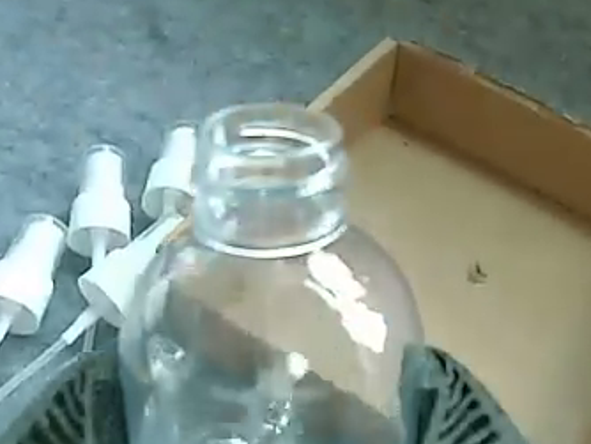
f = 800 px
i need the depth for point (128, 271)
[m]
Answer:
0.268 m
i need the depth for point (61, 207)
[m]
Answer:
0.316 m
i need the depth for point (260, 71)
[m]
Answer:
0.382 m
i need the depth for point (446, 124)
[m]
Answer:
0.351 m
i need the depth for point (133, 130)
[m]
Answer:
0.348 m
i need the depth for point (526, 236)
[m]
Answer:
0.328 m
